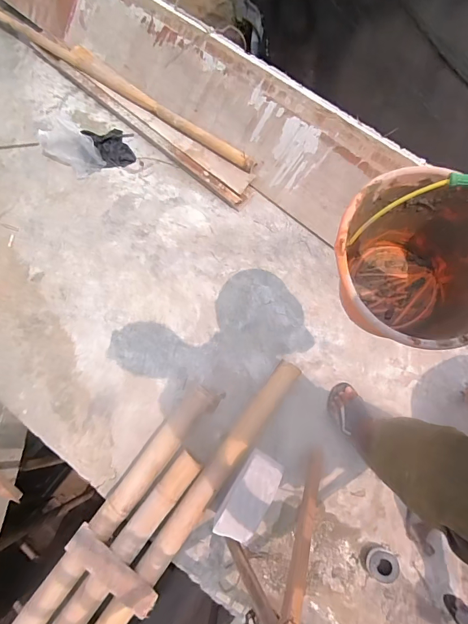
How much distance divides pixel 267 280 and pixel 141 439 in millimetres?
721

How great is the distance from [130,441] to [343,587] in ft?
2.637

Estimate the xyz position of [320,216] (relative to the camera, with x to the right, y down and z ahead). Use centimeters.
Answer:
(33.5, -36.8, 145.2)

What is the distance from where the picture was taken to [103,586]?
1.086 metres

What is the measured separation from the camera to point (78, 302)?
1402 millimetres

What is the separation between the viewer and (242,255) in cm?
145.7

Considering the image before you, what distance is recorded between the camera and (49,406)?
50.90 inches

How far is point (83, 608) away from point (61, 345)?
0.802 metres

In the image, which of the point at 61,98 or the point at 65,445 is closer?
the point at 65,445

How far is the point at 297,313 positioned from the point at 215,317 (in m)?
0.306

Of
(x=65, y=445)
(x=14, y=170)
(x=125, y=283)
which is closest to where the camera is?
(x=65, y=445)

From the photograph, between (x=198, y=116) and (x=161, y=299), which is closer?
(x=161, y=299)

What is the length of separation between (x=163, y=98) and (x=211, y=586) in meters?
1.823

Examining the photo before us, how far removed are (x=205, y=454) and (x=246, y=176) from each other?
105.0 cm

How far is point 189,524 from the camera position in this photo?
114.4cm

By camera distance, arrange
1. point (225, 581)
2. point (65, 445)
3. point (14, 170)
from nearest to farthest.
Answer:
point (225, 581) < point (65, 445) < point (14, 170)

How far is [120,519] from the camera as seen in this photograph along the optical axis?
1.140 m

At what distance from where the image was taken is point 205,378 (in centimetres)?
131.4

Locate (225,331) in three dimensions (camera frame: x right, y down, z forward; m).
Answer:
(-0.030, 0.071, 1.372)

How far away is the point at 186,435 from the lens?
1.201 m

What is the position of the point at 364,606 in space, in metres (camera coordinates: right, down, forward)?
(0.394, 0.891, 1.136)

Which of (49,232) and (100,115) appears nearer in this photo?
(49,232)

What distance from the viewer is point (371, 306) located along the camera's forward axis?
31.31 inches
